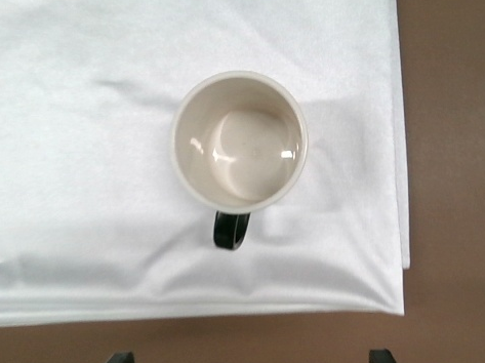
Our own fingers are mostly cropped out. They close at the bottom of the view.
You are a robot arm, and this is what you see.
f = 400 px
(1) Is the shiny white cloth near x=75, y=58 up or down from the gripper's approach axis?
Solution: The gripper should go up.
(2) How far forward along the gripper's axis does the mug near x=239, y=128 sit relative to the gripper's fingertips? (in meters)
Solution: 0.201 meters along the approach axis.
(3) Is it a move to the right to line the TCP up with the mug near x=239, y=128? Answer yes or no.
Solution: No
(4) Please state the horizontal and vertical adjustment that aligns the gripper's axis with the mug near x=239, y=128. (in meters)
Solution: You'd move 0.022 meters left and 0.111 meters up.
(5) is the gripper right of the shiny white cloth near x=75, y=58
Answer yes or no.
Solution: Yes
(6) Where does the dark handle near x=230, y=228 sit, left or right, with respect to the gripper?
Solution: Going by the photo, left.
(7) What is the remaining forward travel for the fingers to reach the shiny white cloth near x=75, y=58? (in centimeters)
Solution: It's 22.1 centimeters.
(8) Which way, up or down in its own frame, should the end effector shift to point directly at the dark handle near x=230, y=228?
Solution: Shift up.
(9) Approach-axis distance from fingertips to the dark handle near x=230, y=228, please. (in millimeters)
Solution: Roughly 140 millimeters.
